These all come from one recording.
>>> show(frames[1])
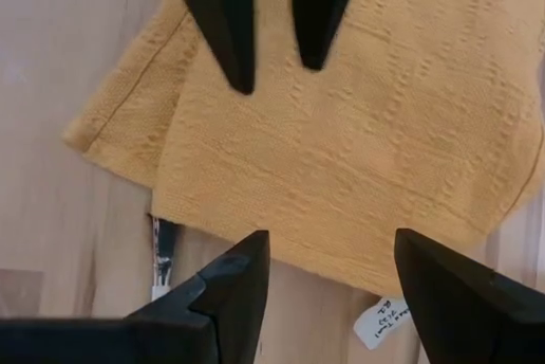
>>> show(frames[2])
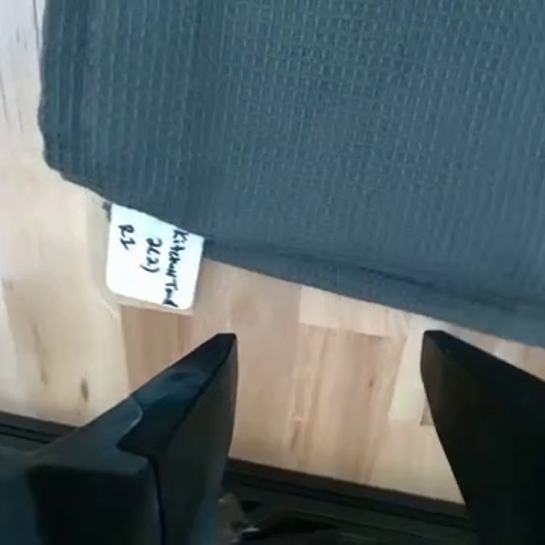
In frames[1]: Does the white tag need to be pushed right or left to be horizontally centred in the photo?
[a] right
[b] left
[b] left
